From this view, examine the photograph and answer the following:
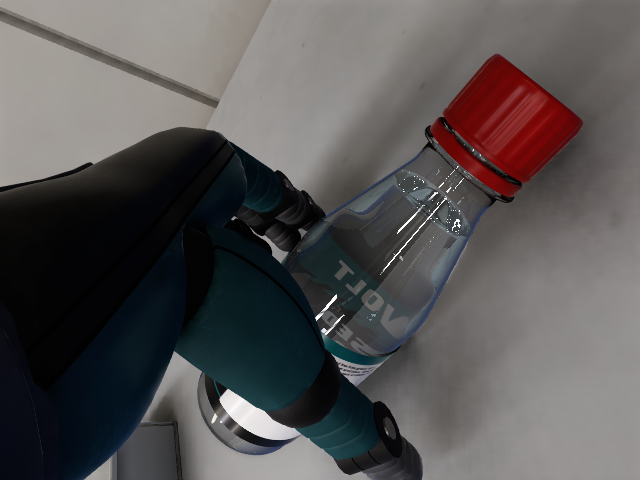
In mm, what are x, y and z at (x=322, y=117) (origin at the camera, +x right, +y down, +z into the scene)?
(2, -76, 271)

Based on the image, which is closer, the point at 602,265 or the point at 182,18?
the point at 602,265

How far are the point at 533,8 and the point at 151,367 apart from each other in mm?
182

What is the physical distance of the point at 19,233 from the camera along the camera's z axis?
2.39 inches

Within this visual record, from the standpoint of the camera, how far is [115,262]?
0.067 meters

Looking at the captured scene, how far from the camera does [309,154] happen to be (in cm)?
27.4

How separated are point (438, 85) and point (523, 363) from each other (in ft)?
0.408

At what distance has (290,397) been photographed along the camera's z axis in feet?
0.339

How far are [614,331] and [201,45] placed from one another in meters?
0.427

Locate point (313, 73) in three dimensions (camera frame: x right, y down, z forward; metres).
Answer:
(-0.004, -0.111, 0.291)

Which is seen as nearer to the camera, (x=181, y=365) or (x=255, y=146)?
(x=255, y=146)

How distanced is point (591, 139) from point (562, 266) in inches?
1.65

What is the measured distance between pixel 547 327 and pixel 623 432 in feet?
0.110

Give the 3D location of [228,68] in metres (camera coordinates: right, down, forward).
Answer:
(-0.096, -0.179, 0.457)

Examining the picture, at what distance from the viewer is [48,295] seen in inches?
2.27

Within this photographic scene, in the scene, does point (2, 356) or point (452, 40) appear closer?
point (2, 356)

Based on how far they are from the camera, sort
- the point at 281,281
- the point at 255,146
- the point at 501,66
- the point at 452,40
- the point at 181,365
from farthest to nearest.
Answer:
the point at 181,365 > the point at 255,146 > the point at 452,40 > the point at 501,66 > the point at 281,281

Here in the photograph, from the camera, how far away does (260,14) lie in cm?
42.8

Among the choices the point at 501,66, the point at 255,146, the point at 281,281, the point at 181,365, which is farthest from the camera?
the point at 181,365

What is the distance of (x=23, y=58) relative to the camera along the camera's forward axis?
1.295 ft

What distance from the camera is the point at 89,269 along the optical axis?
64 millimetres

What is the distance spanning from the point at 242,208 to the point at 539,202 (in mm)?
120

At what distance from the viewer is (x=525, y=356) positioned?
5.64 inches
